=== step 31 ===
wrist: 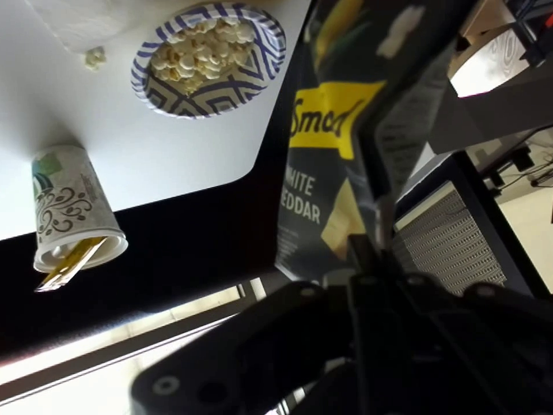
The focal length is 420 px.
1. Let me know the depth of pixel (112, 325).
around 104.3 centimetres
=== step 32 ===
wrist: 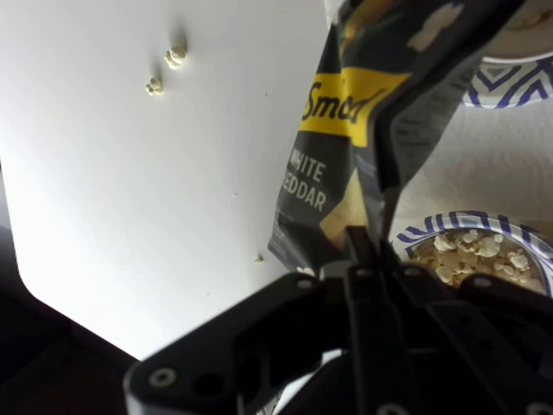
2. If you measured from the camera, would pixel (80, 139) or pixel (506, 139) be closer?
pixel (506, 139)
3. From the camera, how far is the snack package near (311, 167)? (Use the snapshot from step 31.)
around 16.6 centimetres
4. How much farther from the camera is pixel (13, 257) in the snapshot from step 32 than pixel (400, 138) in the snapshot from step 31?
106.0 centimetres
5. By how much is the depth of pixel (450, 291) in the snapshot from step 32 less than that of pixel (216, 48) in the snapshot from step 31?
28.3 centimetres
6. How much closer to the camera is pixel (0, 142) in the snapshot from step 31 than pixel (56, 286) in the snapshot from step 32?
25.6 centimetres
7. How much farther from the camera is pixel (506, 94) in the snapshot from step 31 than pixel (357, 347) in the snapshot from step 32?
75.6 centimetres
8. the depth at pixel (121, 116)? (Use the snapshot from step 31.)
around 46.7 centimetres
